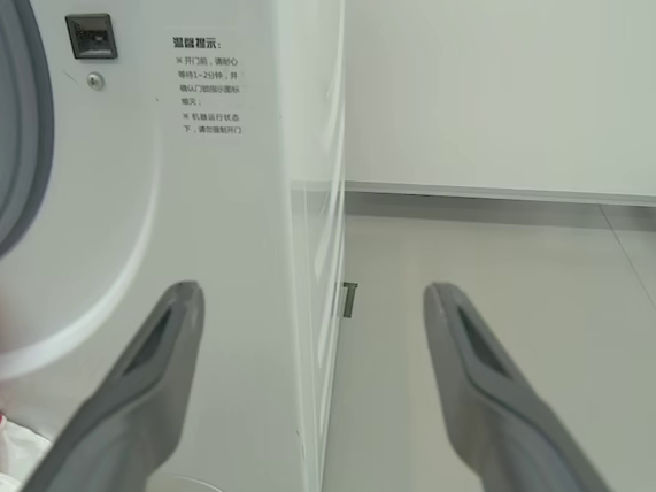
<question>how long the printed notice @ (207, 62) is? Roughly is fine. Write numbers in words.</question>
<answer>Four centimetres</answer>
